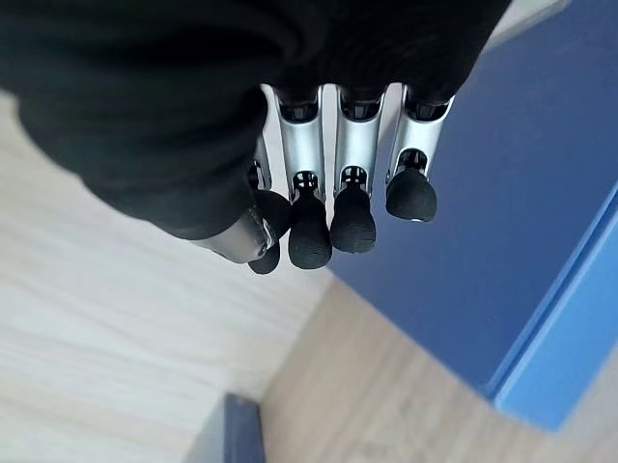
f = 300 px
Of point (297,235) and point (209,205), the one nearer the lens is point (209,205).
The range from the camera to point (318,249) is 4.6 in.
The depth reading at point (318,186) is 5.4 in.
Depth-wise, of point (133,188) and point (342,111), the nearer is point (133,188).
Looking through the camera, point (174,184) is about 2.2 in away.
